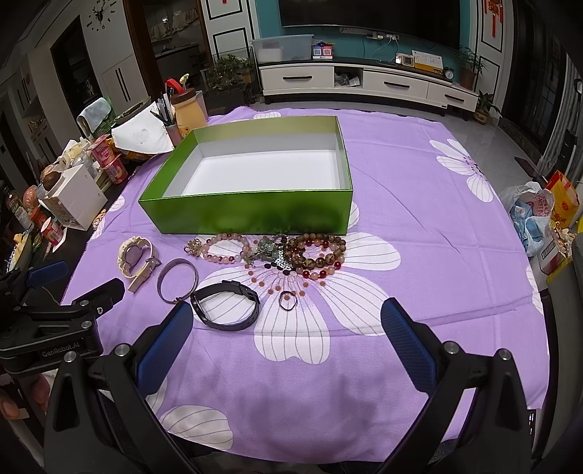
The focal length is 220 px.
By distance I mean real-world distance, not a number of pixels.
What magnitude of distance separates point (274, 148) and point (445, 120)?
6.497 feet

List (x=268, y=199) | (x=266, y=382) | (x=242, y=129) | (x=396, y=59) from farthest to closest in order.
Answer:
(x=396, y=59) > (x=242, y=129) > (x=268, y=199) > (x=266, y=382)

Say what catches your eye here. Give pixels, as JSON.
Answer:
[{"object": "black rubber fitness band", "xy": [226, 305]}, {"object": "pink beaded bracelet", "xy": [224, 250]}, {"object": "small dark ring", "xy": [288, 301]}]

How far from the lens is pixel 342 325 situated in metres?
0.210

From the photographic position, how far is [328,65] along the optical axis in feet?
4.489

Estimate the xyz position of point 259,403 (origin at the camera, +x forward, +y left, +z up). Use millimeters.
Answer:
(169, 27, -157)

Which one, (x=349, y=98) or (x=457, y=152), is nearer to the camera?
(x=457, y=152)

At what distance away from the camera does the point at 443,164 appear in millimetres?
357

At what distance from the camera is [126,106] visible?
1911 mm

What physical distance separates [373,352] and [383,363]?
1.6 centimetres

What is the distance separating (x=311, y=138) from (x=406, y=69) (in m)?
1.780

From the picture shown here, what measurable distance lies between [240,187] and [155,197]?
13.7 cm

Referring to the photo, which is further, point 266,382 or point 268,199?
point 268,199

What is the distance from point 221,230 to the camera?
289 mm

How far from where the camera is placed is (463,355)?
54 mm

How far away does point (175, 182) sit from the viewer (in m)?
0.338

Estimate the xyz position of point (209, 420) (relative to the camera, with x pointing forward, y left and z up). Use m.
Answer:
(0.156, 0.078, -0.181)

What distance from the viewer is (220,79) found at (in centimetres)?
157.7
